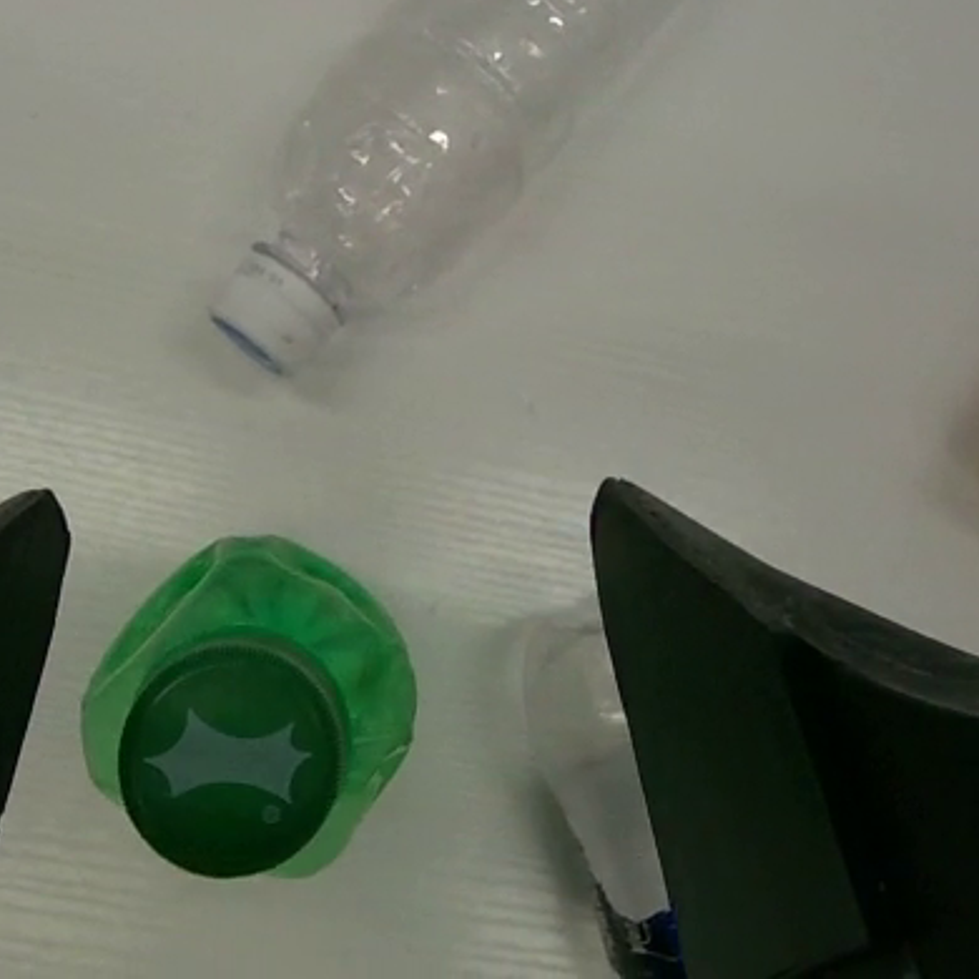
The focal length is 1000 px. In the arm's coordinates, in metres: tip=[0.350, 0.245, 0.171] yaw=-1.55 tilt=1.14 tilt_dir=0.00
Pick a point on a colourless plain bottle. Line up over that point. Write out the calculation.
Colourless plain bottle: pixel (425, 131)
Where the gripper would land: (321, 582)
Gap right in the image ≈ 0.027 m
Gap up in the image ≈ 0.112 m
Image right, in the arm's axes = (cos(yaw), sin(yaw)) = (cos(-1.55), sin(-1.55)) = (0.021, -1.000)
Image up, in the arm's axes = (-sin(yaw), cos(yaw)) = (1.000, 0.021)
Move = gap right × image right + gap up × image up = 0.027 × (0.021, -1.000) + 0.112 × (1.000, 0.021) = (0.113, -0.025) m
Target = tip + move = (0.350, 0.245) + (0.113, -0.025) = (0.463, 0.220) m
Length of the move = √(0.113² + (-0.025)²) = 0.116 m
Already lined up (within 0.02 m)? 0.116 ≥ 0.02, so no
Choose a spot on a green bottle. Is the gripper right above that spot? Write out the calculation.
Green bottle: pixel (252, 701)
Where the gripper would land: (321, 582)
Gap right in the image ≈ -0.010 m
Gap up in the image ≈ -0.026 m
Image right, in the arm's axes = (cos(yaw), sin(yaw)) = (cos(-1.55), sin(-1.55)) = (0.021, -1.000)
Image up, in the arm's axes = (-sin(yaw), cos(yaw)) = (1.000, 0.021)
Move = gap right × image right + gap up × image up = -0.010 × (0.021, -1.000) + (-0.026) × (1.000, 0.021) = (-0.026, 0.009) m
Target = tip + move = (0.350, 0.245) + (-0.026, 0.009) = (0.324, 0.254) m
Length of the move = √((-0.026)² + 0.009²) = 0.028 m
Lined up (within 0.02 m)? 0.028 ≥ 0.02, so no
